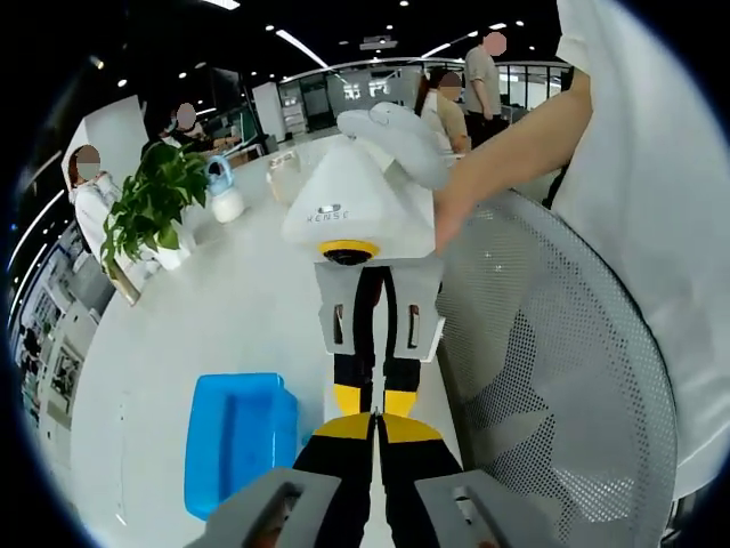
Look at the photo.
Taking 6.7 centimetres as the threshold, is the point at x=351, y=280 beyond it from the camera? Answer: Yes
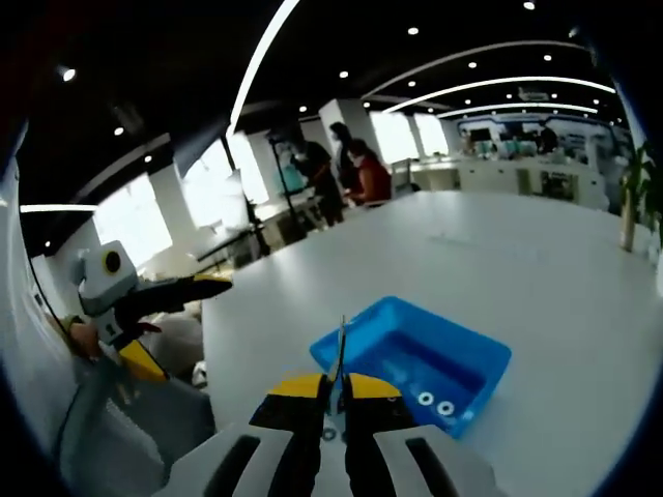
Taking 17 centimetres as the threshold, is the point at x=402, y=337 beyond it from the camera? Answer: Yes
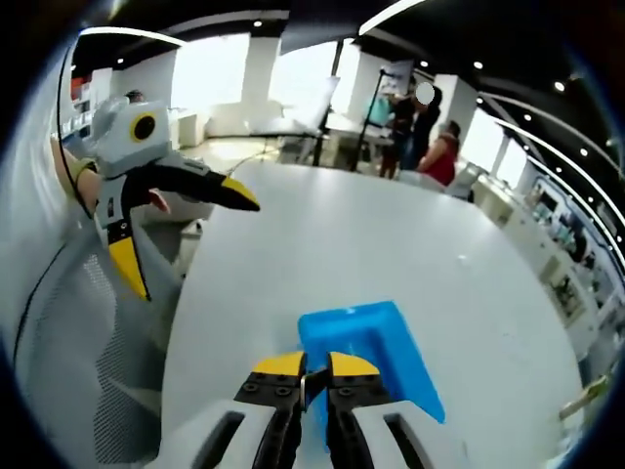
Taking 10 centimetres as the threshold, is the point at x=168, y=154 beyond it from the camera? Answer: Yes
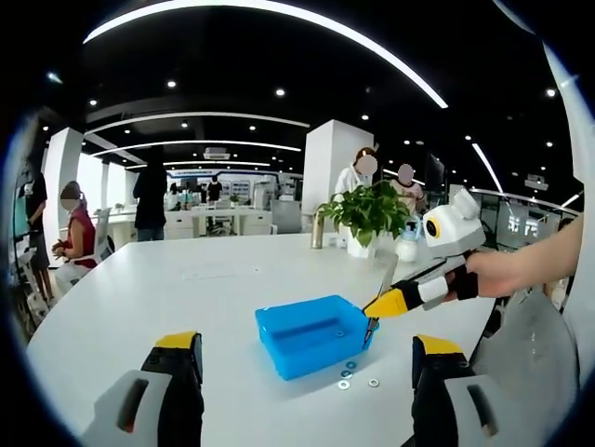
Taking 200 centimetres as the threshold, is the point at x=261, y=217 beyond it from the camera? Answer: Yes
